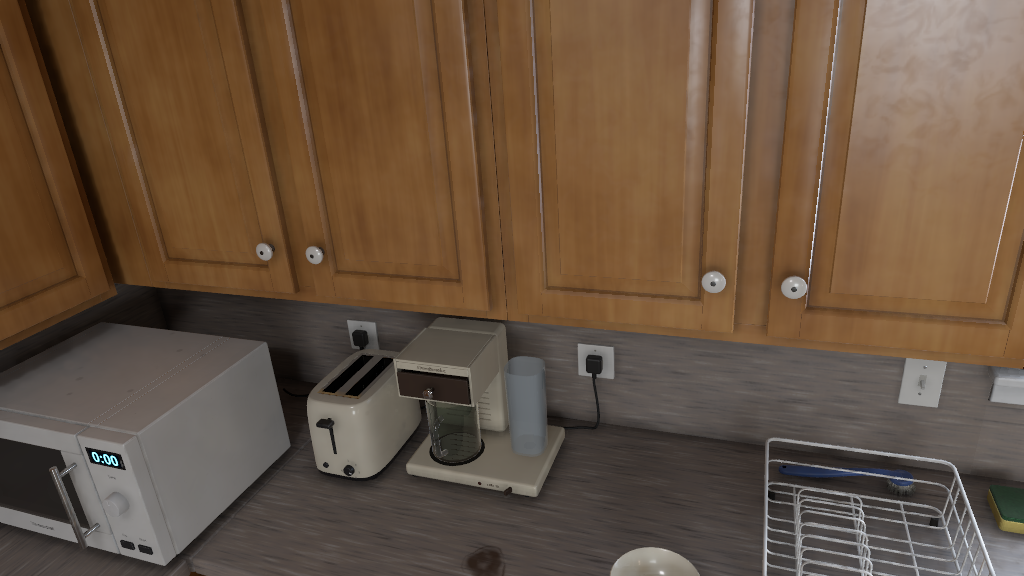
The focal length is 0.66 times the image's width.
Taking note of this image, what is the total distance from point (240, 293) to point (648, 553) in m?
0.959

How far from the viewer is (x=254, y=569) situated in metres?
1.275

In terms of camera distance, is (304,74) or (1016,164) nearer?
(1016,164)

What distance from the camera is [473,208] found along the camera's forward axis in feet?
3.804

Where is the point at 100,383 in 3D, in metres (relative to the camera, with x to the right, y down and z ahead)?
(-0.823, 0.191, 1.372)

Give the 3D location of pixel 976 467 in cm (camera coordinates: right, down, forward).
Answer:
(93.2, 36.0, 137.5)

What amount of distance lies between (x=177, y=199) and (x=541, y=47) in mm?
816

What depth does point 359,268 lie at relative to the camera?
51.13 inches

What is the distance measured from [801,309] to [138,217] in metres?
1.291

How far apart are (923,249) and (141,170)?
1398 mm

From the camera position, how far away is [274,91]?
122.3cm

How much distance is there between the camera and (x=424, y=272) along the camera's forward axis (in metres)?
1.252

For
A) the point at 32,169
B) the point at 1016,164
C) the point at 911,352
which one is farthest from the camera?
the point at 32,169

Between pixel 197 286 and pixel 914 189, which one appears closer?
pixel 914 189

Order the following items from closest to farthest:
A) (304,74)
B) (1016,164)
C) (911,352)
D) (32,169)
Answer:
(1016,164), (911,352), (304,74), (32,169)

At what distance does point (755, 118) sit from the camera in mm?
976

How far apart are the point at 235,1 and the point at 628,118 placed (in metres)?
0.698

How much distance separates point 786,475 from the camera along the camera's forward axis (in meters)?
1.419

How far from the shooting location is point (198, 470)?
133.6 cm

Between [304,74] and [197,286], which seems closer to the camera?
[304,74]

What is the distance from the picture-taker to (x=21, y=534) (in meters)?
1.406

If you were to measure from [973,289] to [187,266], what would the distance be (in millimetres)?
1407

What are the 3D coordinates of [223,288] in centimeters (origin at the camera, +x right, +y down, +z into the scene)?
(-61.2, 0.1, 145.5)
